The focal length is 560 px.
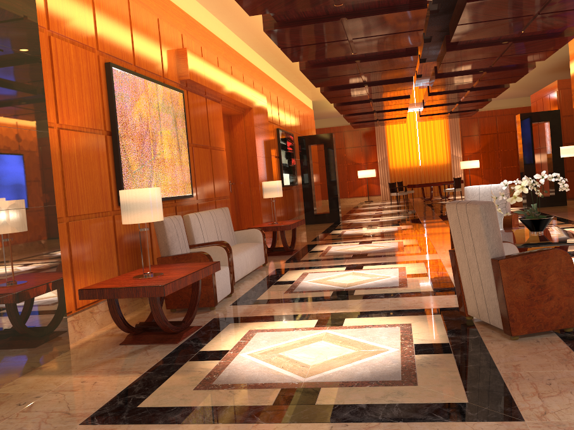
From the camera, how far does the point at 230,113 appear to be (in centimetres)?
1067

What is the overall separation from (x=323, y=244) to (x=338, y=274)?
139 inches

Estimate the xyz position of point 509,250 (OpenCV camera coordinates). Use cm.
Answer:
(176, 28, 444)

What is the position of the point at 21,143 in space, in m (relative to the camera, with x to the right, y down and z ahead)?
(-1.99, -0.54, 4.22)

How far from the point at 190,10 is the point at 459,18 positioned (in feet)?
12.9

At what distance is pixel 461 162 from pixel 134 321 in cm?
2200

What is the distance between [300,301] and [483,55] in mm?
7063

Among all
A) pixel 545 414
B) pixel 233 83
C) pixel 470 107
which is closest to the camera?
pixel 545 414

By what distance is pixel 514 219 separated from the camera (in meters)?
6.77

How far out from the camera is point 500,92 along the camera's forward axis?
15.8 meters

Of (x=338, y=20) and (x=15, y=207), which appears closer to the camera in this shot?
(x=15, y=207)

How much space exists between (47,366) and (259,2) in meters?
4.34

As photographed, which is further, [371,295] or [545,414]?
[371,295]

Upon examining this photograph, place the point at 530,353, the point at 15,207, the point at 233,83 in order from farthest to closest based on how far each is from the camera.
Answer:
the point at 233,83, the point at 15,207, the point at 530,353

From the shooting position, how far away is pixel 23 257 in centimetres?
415

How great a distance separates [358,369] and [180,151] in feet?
15.0

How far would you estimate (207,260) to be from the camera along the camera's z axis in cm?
560

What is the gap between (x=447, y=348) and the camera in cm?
380

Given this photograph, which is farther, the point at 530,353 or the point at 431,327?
the point at 431,327

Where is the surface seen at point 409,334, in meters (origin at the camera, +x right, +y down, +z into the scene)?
(0.91, 0.89, 4.21)

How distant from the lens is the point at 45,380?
154 inches

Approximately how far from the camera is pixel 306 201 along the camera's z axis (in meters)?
15.7

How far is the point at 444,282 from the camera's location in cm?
600
